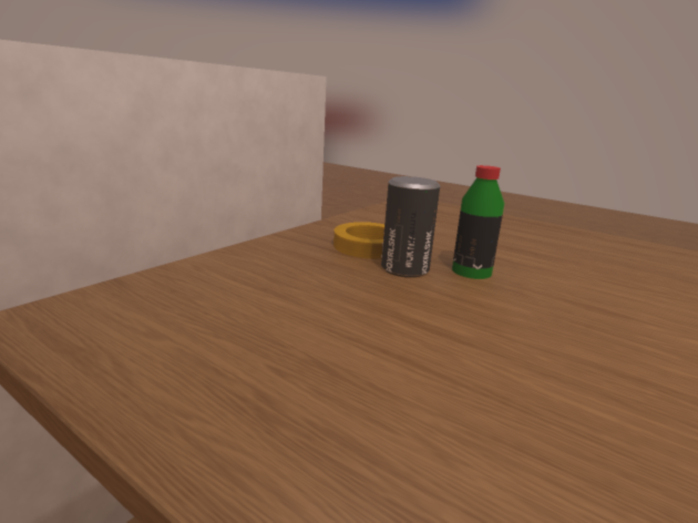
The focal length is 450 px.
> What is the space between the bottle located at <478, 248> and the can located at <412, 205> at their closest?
Around 3.3 cm
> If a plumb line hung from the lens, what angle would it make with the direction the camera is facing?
Around 70 deg
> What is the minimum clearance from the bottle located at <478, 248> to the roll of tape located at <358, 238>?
Around 8.0 cm
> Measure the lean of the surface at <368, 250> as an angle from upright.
Around 0 deg
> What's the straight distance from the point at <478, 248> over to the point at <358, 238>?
Around 17.0 cm
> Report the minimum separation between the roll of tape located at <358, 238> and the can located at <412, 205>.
Around 1.3 cm
